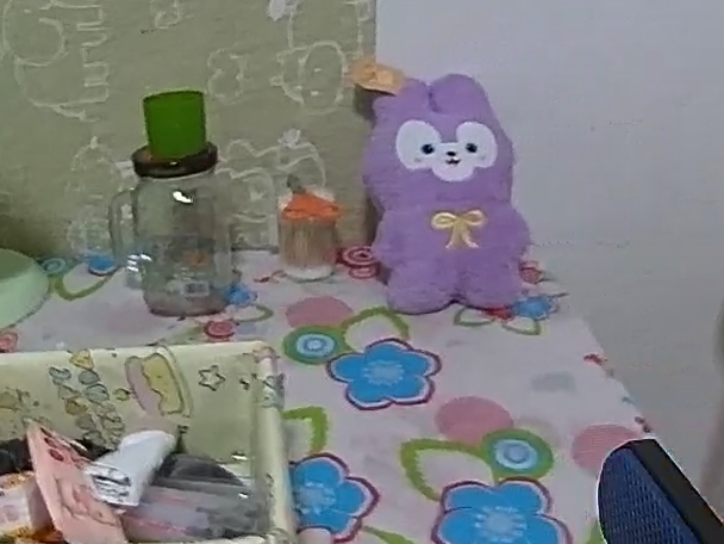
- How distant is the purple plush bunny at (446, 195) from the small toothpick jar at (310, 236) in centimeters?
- It comes to 13.2 cm.
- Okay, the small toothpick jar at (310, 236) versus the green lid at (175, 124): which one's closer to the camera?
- The green lid is in front.
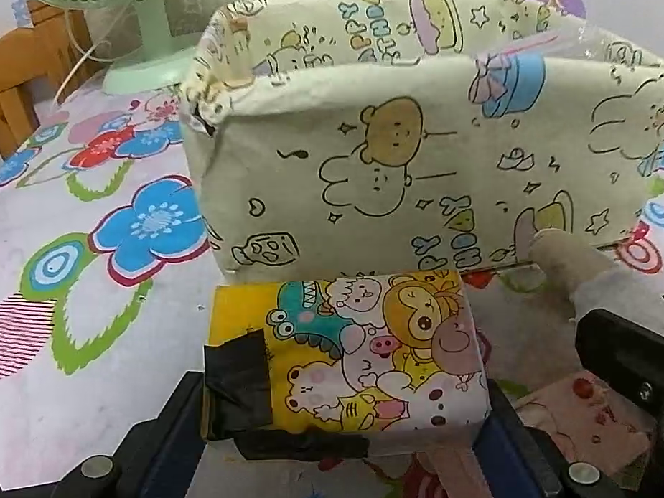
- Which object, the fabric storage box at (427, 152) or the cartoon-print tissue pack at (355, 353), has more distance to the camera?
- the fabric storage box
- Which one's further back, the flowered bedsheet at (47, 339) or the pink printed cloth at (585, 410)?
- I think the flowered bedsheet.
